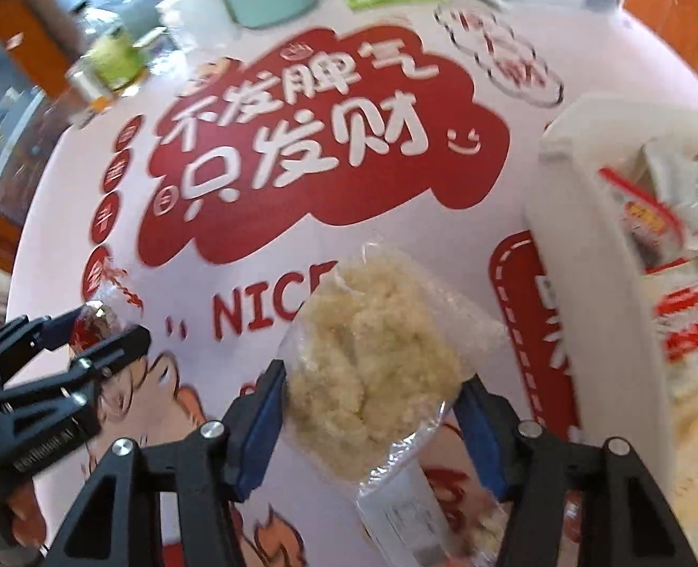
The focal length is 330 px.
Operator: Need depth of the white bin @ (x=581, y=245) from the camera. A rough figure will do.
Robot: 115 mm
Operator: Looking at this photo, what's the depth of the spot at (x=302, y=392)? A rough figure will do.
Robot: 96 mm
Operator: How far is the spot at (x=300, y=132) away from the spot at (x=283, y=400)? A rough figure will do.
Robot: 211 mm
